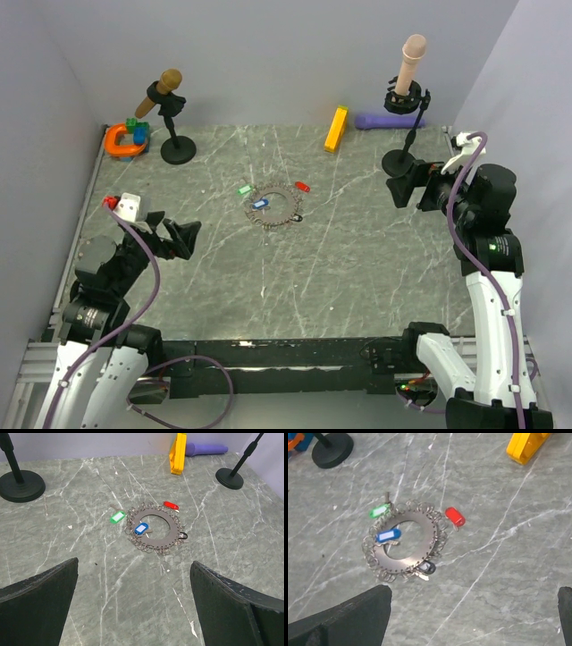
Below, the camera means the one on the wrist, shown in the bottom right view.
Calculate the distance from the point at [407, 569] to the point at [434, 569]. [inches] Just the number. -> 2.1
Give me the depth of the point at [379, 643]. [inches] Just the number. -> 5.4
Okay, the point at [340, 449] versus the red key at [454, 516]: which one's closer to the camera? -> red key at [454, 516]
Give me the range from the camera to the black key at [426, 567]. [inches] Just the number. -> 21.0
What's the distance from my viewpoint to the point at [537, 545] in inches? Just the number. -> 18.4
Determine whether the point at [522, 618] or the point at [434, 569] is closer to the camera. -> point at [522, 618]
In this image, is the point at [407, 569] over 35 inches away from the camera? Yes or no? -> no
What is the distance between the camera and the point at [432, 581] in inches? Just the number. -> 20.3
